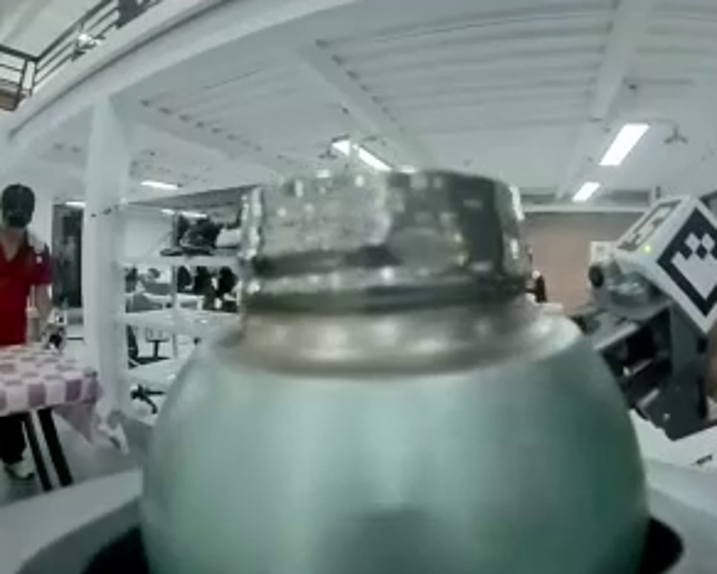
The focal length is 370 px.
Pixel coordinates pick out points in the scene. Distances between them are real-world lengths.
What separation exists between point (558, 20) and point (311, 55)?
1564mm

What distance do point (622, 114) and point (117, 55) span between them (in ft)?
13.588

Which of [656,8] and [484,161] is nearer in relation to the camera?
[656,8]

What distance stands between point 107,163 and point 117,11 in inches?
75.85

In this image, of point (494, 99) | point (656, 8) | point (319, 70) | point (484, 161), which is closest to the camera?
point (656, 8)

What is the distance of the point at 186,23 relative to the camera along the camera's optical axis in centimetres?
193.6

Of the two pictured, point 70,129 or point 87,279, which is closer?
point 87,279

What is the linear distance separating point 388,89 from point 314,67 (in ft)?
2.877

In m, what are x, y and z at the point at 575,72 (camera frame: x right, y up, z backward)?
(1.608, 1.624, -2.279)

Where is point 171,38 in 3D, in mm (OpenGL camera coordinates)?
(-1228, 1580, -2001)

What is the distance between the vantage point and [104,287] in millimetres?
2476

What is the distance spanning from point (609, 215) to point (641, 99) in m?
4.058

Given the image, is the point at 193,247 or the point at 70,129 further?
the point at 70,129

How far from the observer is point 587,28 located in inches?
68.51

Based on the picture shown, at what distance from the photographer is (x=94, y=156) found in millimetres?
2399

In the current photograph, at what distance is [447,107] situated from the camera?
3169 mm

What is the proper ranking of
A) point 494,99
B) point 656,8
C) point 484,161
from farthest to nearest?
point 484,161, point 494,99, point 656,8

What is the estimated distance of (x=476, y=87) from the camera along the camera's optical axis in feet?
9.052

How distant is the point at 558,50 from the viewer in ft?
6.727

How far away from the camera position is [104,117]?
237.9 cm

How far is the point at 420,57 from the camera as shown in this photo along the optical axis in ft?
7.809

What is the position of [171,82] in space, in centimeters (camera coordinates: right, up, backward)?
(-132.0, 140.5, -226.3)

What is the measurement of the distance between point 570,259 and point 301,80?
5763 mm
